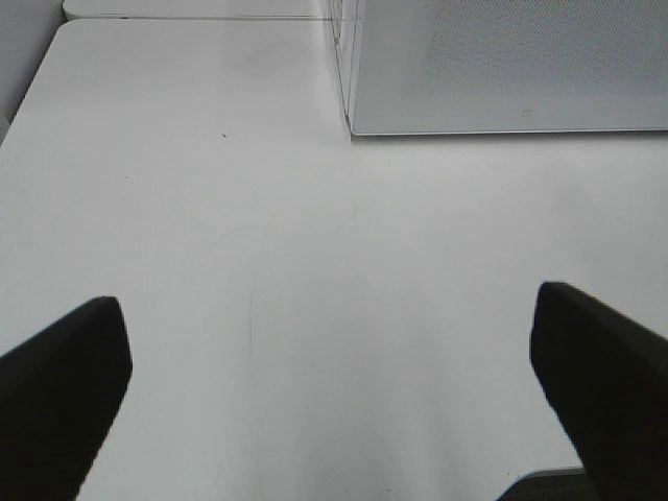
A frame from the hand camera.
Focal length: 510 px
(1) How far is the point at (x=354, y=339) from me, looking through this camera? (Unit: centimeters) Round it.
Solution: 40 cm.
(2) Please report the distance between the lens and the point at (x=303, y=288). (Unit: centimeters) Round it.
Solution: 42 cm.
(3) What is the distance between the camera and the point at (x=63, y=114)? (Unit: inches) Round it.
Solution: 22 in.
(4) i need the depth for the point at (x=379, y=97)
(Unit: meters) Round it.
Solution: 0.49 m.
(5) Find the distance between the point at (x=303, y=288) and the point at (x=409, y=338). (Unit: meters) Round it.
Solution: 0.09 m.
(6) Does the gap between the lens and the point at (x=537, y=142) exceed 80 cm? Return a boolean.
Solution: False
